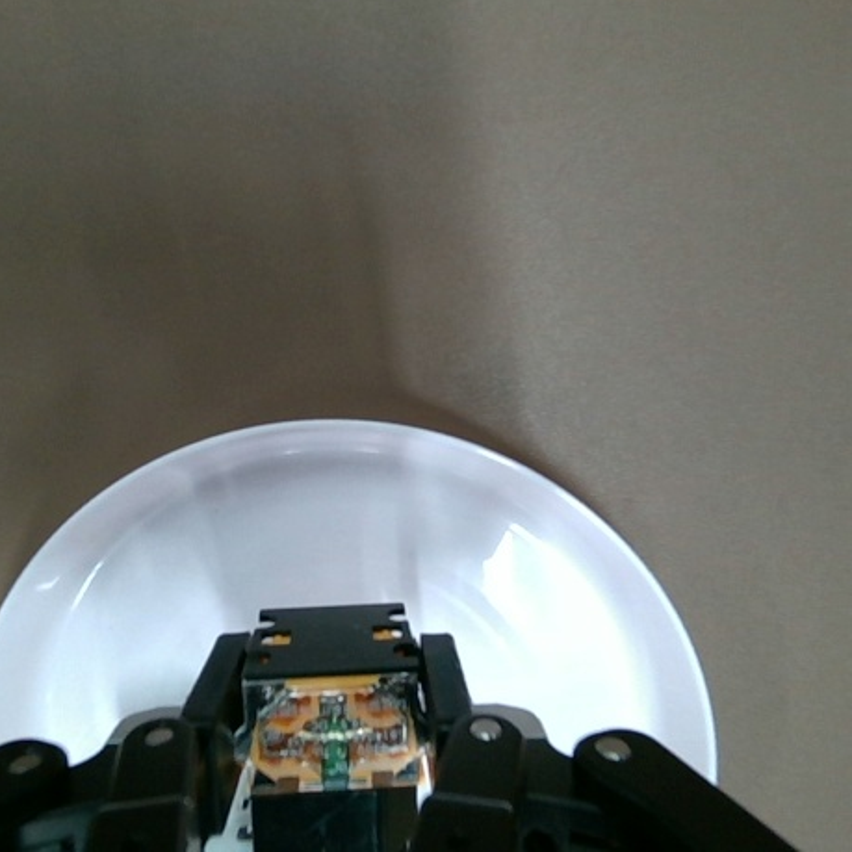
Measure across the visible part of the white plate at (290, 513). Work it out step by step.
Real size ≈ 15.7 cm
Edges: (13, 586), (668, 603)
Size in the image = √((668 − 13)² + (603 − 586)²) = 655 px
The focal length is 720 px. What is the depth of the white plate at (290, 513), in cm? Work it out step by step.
Depth = focal length × real size ÷ size in the image = 720 × 15.7 ÷ 655 = 17.3 cm
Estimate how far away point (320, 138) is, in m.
0.168
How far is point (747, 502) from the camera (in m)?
0.180
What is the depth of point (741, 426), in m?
0.177
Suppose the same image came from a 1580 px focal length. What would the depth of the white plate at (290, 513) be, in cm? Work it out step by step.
Depth = focal length × real size ÷ size in the image = 1580 × 15.7 ÷ 655 = 37.9 cm
